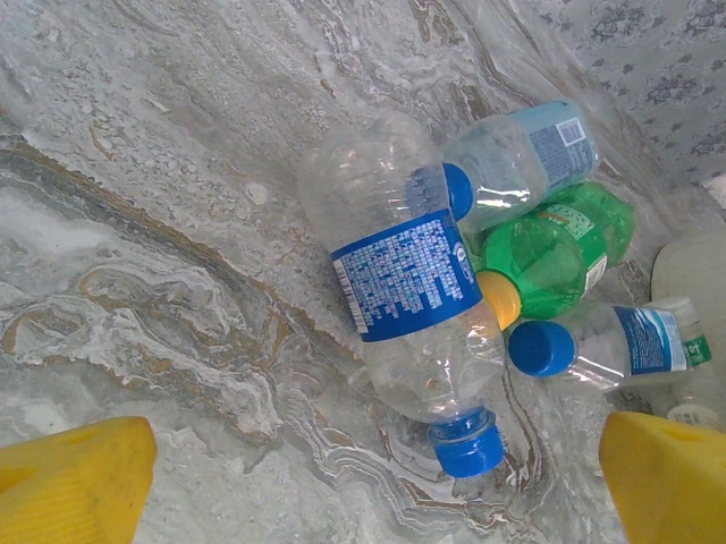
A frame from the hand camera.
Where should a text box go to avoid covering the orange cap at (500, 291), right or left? left
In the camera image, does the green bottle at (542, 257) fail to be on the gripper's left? yes
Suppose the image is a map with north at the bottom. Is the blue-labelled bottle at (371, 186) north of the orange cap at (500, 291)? no
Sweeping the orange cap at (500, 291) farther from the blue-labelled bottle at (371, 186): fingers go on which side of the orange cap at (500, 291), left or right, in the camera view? left
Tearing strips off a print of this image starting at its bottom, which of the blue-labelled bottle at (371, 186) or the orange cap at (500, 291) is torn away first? the orange cap
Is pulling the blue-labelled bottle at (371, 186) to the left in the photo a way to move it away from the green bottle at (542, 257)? yes
